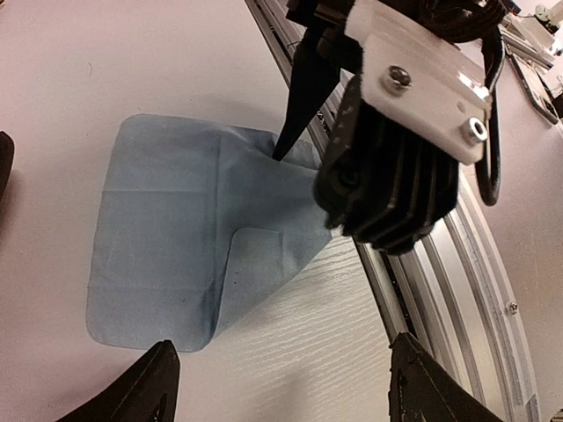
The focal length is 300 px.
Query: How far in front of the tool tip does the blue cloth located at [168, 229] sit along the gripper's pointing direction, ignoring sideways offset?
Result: 7.2 cm
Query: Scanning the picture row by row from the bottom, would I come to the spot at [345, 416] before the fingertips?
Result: yes
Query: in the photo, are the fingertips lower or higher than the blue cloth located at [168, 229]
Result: lower
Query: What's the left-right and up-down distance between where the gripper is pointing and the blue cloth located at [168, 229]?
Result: 5.6 cm to the left; 1.0 cm up
